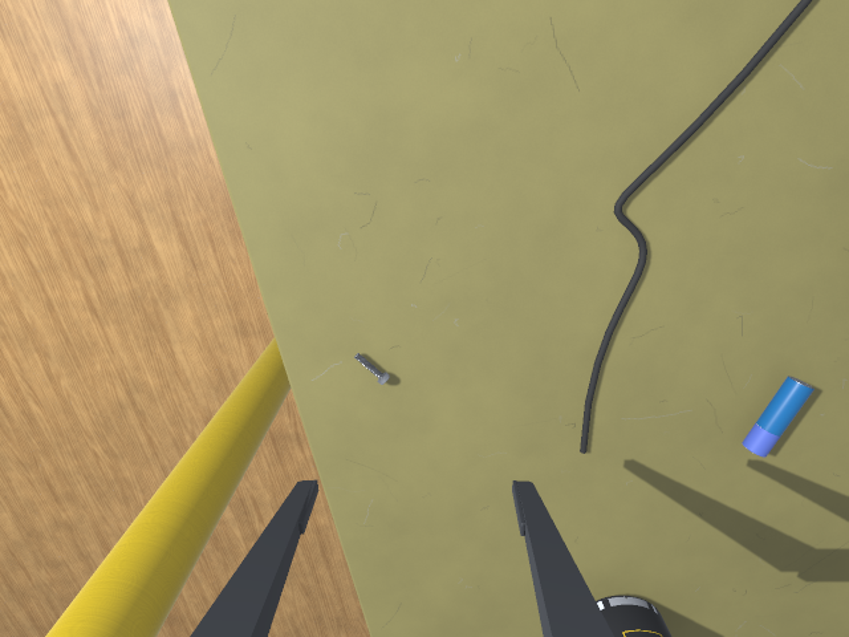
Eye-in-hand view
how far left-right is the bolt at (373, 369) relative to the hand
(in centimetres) Roughly 3.1 centimetres to the left.
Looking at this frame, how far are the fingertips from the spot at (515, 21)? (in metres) About 0.215 metres from the spot at (515, 21).
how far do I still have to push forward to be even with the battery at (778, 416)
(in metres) Something like 0.133 metres.
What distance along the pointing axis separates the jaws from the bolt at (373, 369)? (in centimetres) Something like 13.3 centimetres.
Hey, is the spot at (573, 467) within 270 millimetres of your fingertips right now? yes
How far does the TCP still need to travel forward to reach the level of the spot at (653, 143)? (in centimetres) I'd say 14.5 centimetres.
